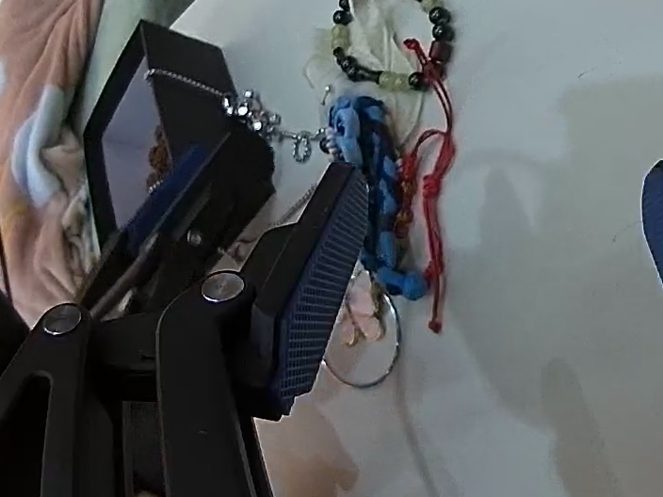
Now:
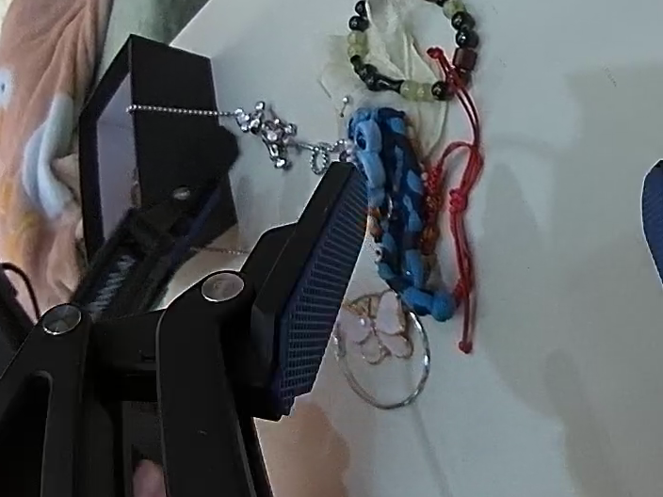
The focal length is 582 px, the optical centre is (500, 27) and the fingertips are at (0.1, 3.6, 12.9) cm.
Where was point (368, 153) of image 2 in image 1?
[347, 139]
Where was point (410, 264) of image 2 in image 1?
[384, 245]
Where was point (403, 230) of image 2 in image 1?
[379, 213]
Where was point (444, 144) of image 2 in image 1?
[419, 132]
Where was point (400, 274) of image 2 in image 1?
[375, 255]
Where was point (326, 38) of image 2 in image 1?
[311, 31]
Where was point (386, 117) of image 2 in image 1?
[365, 105]
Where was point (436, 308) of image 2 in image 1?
[407, 288]
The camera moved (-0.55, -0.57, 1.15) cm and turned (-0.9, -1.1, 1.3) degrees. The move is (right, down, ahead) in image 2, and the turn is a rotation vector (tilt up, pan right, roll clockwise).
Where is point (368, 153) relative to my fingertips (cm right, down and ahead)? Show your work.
Match in image 1: (347, 139)
Lens distortion: small
Corrected for the turn = (347, 139) rotated by (0.9, 1.1, -1.3) degrees = (362, 132)
Parallax in y = 132 - 153 = -21 px
Pixels from centre = 132 - 27 = 105 px
Depth = (focal length * move down - pixels from centre * move ahead) / parallax = (582 * (-0.57) - 105 * 1.15) / (-21) = (-331.74 - 120.75) / (-21) = -452.49 / (-21) = 21.5 cm
Right of the camera: about -5.1 cm
Down from the camera: about 4.8 cm
Offset = (right, down, depth) - fingertips = (-5.1, 4.8, 21.5) - (0.1, 3.6, 12.9) = (-5.2, 1.2, 8.6) cm
Between the fingers? no
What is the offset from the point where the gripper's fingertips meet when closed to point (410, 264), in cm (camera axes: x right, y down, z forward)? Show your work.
Match in image 1: (384, 245)
Lens distortion: large, but it has little effect on this depth
Corrected for the turn = (384, 245) rotated by (0.9, 1.1, -1.3) degrees = (401, 236)
Parallax in y = 236 - 264 = -28 px
Pixels from centre = 236 - 27 = 209 px
Depth = (focal length * move down - pixels from centre * move ahead) / parallax = (582 * (-0.57) - 209 * 1.15) / (-28) = (-331.74 - 240.35) / (-28) = -572.09 / (-28) = 20.4 cm
Right of the camera: about -3.4 cm
Down from the camera: about 8.9 cm
Offset = (right, down, depth) - fingertips = (-3.4, 8.9, 20.4) - (0.1, 3.6, 12.9) = (-3.5, 5.3, 7.5) cm
Between the fingers? no
